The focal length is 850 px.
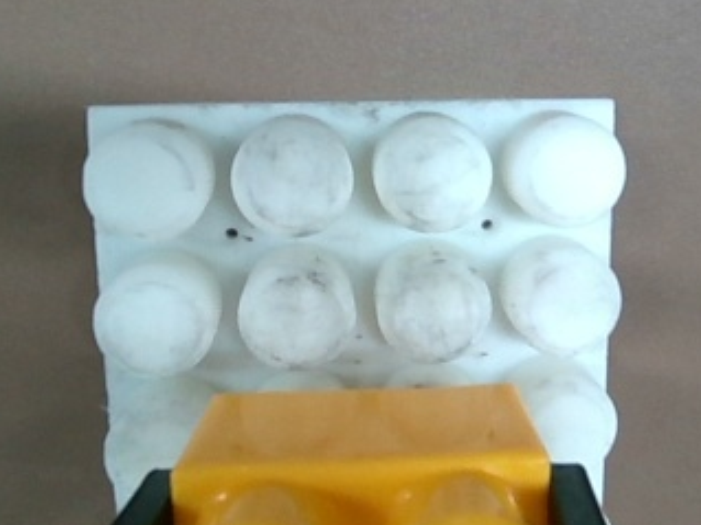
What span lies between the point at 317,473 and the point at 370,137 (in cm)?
9.0

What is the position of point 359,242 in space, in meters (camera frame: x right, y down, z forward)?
(0.003, -0.005, 0.211)

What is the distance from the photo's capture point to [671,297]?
22.5 cm

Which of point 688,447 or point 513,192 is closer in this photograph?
point 513,192

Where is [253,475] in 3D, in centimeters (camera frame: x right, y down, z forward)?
(-1.5, 3.4, 14.5)

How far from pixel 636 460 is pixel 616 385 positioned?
23 millimetres

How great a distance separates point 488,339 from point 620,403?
4.7cm

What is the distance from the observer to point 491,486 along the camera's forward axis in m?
0.140

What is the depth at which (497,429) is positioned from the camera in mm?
154

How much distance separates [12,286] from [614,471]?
0.166 metres

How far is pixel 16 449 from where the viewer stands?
0.751 feet

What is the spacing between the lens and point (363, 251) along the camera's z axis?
21.1 centimetres

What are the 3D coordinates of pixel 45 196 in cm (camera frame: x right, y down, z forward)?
(-7.4, -1.6, 21.2)

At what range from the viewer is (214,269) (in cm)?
21.2

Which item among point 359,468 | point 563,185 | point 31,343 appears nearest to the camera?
point 359,468

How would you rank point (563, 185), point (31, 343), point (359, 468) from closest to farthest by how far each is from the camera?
1. point (359, 468)
2. point (563, 185)
3. point (31, 343)

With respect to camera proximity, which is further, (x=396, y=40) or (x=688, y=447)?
(x=688, y=447)

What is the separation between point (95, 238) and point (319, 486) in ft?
0.335

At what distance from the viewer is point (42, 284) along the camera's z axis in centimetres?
21.8

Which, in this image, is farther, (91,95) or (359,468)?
(91,95)

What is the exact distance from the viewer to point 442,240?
21.3cm

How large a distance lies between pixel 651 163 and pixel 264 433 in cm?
12.4

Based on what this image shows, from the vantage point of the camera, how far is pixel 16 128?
0.682ft
